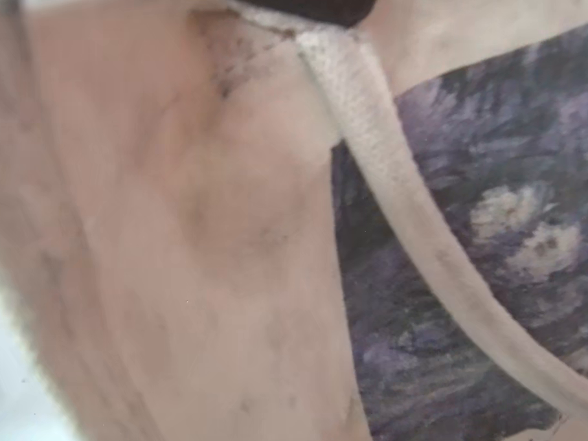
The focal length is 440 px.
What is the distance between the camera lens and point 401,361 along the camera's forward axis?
0.488 feet

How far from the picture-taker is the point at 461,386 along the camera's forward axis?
0.17 m

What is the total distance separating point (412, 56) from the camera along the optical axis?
12.3 cm

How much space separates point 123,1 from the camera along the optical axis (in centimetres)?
7.3

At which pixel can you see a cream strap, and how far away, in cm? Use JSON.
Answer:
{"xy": [399, 197], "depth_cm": 12.0}

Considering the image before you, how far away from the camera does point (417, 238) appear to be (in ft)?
0.41

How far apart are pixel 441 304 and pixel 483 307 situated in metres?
0.01

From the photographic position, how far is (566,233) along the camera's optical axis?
156 millimetres

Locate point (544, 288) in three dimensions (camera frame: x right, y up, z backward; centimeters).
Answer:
(8.2, -2.2, -15.8)

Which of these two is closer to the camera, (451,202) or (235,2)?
(235,2)

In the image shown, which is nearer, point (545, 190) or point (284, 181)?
point (284, 181)

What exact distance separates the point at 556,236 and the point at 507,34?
6.3 centimetres

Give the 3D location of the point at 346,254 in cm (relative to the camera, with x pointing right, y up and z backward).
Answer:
(1.4, -1.0, -13.0)

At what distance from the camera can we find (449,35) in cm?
12.4

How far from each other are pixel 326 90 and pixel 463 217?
61mm

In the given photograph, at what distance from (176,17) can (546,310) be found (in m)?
0.15

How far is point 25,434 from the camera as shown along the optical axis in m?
0.38
